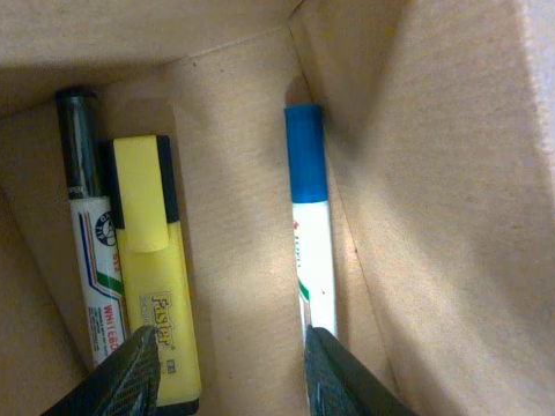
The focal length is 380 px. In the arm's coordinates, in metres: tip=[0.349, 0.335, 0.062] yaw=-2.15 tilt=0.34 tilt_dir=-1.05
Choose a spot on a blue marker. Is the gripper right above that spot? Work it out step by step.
Blue marker: at (304, 132)
Going straight down, the gripper lands at: (209, 267)
Error right in the picture ~ 0.036 m
Error up in the picture ~ 0.057 m
Picture right, in the arm's axes = (cos(yaw), sin(yaw)) = (cos(-2.15), sin(-2.15)) = (-0.547, -0.837)
Picture up, in the arm's axes = (-sin(yaw), cos(yaw)) = (0.837, -0.547)
Move = error right * picture right + error up * picture up = 0.036 * (-0.547, -0.837) + 0.057 * (0.837, -0.547) = (0.028, -0.061) m
New position = tip + move = (0.349, 0.335) + (0.028, -0.061) = (0.377, 0.274) m
Length of the move = sqrt(0.028**2 + (-0.061)**2) = 0.067 m
Lined up (within 0.02 m)? 0.067 >= 0.02, so no
